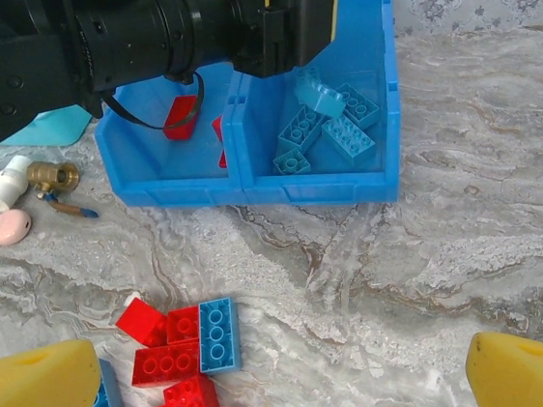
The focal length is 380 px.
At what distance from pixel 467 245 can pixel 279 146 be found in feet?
0.759

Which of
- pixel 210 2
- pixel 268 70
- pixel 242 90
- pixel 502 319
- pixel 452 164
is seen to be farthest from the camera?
pixel 452 164

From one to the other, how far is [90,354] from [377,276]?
0.308 metres

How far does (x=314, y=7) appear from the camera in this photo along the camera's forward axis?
26.3 centimetres

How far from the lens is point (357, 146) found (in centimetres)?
41.6

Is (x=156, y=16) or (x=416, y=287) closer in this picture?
(x=156, y=16)

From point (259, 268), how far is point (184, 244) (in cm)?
9.7

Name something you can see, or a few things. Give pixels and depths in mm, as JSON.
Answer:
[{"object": "red-and-white valve", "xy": [8, 182], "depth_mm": 507}, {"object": "pink disc", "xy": [11, 226], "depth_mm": 480}]

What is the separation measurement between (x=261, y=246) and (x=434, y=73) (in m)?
0.319

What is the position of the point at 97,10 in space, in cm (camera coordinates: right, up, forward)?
(-9.2, 10.2, 20.2)

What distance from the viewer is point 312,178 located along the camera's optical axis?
371 mm

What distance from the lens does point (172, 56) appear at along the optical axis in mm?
238

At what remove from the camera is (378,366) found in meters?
0.318

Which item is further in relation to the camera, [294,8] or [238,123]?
[238,123]

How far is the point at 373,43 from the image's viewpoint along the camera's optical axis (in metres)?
0.470

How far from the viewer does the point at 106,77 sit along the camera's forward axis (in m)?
0.216

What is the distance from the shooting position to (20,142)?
1.932ft

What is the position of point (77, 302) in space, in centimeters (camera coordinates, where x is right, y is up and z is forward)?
(-21.7, -11.0, 42.1)
